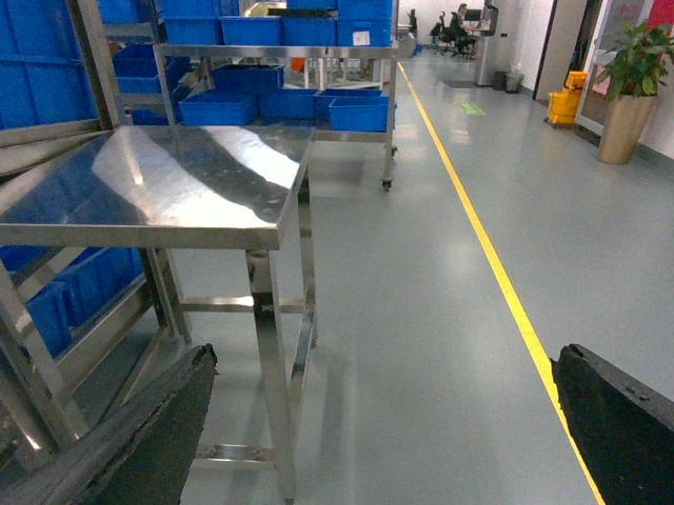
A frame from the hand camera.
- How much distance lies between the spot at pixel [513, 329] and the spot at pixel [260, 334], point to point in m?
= 1.22
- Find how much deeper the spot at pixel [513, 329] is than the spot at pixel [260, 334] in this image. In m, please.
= 0.90
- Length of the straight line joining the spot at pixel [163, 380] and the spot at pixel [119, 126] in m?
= 1.29
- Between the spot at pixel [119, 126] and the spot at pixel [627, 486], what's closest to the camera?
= spot at pixel [627, 486]
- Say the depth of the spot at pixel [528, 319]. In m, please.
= 1.71
